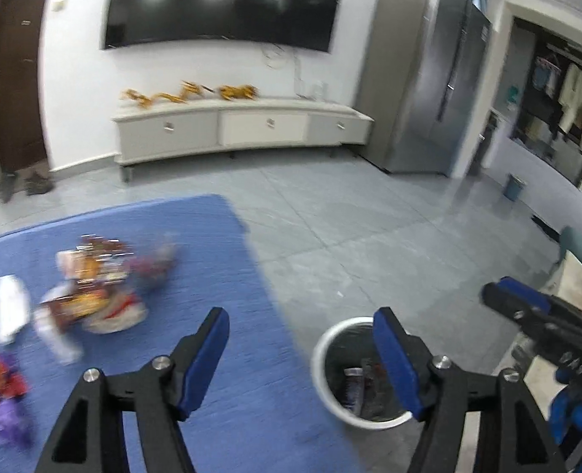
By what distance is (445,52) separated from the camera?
4.274 feet

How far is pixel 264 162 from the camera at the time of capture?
1702mm

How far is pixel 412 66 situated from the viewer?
4.537 ft

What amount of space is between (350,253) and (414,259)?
1.072 ft

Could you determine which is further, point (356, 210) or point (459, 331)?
point (356, 210)

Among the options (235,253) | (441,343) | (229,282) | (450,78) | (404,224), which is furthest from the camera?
(450,78)

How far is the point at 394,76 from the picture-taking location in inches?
60.89

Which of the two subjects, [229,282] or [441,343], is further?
[441,343]

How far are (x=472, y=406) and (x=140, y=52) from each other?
6.020ft

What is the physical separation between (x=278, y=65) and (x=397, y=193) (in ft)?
4.052

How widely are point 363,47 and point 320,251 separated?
71.47 inches

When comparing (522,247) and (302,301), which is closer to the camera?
(302,301)

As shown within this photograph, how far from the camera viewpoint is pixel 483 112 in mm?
1848

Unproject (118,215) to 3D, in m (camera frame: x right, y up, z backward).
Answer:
(-0.282, 0.035, -0.353)

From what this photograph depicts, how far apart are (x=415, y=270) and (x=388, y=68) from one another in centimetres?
153.9

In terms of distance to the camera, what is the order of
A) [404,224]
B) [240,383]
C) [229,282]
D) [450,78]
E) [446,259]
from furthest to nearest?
[450,78] > [404,224] > [446,259] > [229,282] > [240,383]

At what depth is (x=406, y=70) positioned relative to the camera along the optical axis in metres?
1.445

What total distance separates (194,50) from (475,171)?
129.74 inches

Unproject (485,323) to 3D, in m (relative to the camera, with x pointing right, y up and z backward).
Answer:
(0.837, -0.373, -0.839)

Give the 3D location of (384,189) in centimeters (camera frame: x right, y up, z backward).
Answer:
(63.8, 32.2, -167.4)

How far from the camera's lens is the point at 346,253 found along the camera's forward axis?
3.560 feet

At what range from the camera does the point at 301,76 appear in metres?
1.678

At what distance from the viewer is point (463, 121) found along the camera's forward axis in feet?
6.134
